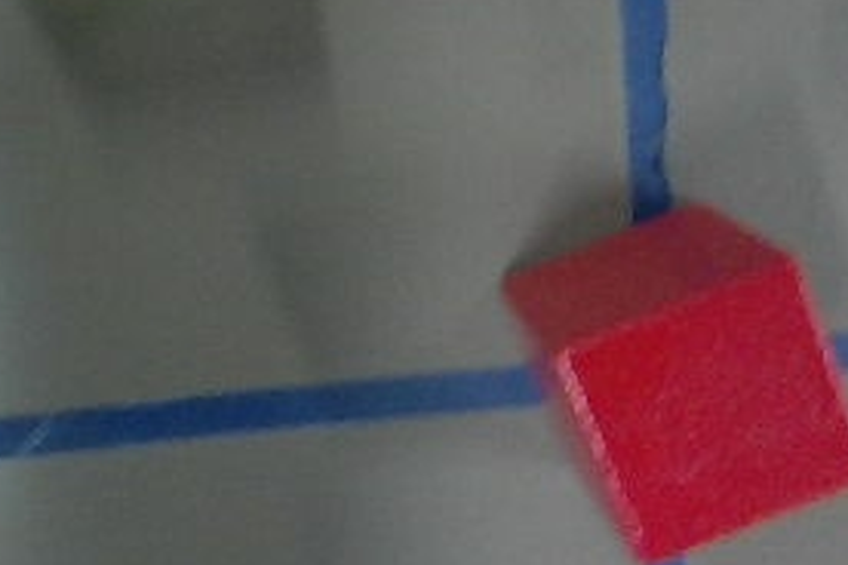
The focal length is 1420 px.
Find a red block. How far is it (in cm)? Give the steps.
Position in the image: (686, 351)
Opposite edges: (632, 227), (749, 524)
Size in the image = √((749 - 632)² + (524 - 227)²) = 319 px
True size ≈ 6.3 cm
Depth = focal length · true size / size in the image = 1420 · 6.3 / 319 = 28.0 cm
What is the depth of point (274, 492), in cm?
31.3
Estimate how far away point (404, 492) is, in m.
0.315
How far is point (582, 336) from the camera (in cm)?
26.2
